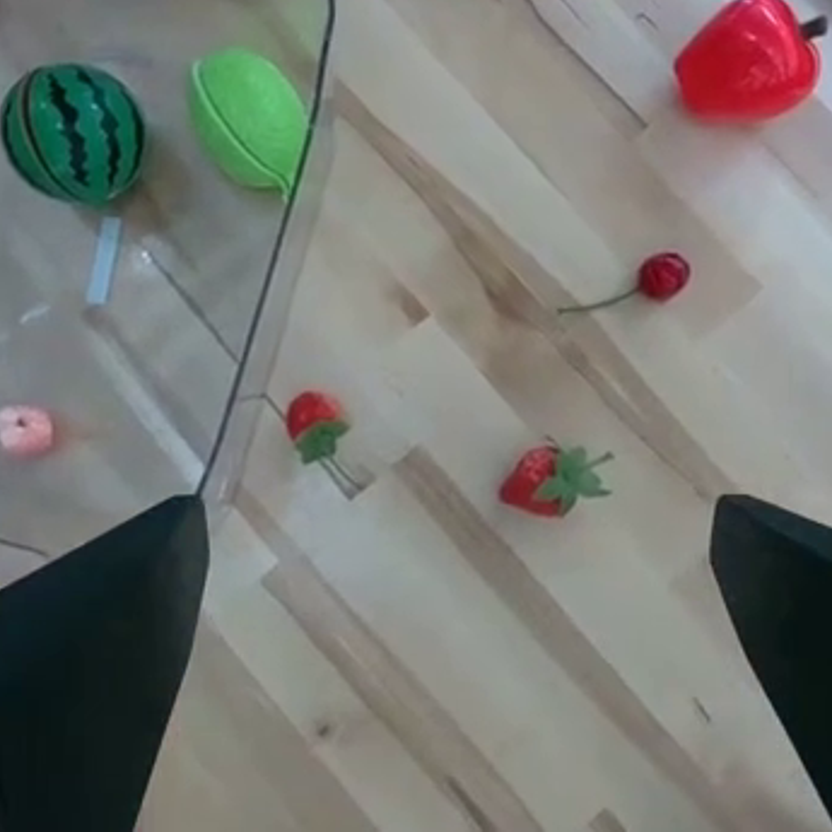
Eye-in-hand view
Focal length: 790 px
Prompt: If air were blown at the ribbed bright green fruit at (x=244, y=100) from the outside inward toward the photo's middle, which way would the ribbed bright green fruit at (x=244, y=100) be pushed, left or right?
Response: right

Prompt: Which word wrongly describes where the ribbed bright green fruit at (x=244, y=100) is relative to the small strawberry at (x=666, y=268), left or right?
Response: right

